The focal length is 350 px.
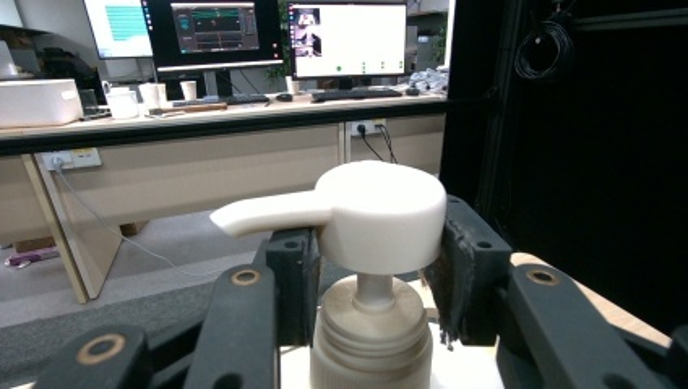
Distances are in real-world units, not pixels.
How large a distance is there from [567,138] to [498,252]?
1284mm

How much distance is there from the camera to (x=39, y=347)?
49.74 inches

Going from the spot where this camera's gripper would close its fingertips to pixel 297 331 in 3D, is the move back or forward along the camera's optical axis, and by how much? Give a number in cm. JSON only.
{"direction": "back", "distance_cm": 3.0}

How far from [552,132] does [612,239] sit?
385 millimetres

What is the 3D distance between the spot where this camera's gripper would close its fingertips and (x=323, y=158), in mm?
1516

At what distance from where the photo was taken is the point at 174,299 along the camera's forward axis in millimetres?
1507

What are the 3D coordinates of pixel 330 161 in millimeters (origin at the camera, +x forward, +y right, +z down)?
(1632, -65, -158)

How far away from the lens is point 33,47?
405.9cm

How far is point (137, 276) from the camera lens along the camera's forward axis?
165.4cm

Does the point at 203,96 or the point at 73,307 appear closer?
the point at 73,307

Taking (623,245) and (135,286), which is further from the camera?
(135,286)

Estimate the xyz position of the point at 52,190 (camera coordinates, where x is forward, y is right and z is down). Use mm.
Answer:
(1303, -1088, -18)

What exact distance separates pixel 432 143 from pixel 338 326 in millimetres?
1747

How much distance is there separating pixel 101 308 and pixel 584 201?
6.146ft

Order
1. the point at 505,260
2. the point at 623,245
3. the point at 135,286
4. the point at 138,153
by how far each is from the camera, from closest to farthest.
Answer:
1. the point at 505,260
2. the point at 623,245
3. the point at 138,153
4. the point at 135,286

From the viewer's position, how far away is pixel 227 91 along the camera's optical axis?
1813 mm

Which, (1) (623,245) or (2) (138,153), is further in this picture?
(2) (138,153)

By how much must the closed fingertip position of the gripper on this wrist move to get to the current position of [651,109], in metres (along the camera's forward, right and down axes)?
(0.803, 0.796, -0.233)

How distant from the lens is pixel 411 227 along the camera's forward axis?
8.5cm

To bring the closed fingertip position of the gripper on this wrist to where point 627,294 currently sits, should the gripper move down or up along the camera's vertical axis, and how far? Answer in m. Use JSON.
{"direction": "down", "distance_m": 0.295}

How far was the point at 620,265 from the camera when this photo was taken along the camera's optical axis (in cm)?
106.7

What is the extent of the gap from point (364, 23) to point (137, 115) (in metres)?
1.102

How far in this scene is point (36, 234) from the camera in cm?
136.0

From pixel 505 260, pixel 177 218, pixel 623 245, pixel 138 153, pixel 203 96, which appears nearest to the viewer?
pixel 505 260

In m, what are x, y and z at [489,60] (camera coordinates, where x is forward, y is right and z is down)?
(1.231, 0.509, -0.473)

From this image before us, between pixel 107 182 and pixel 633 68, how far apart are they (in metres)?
1.779

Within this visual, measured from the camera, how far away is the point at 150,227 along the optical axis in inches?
82.97
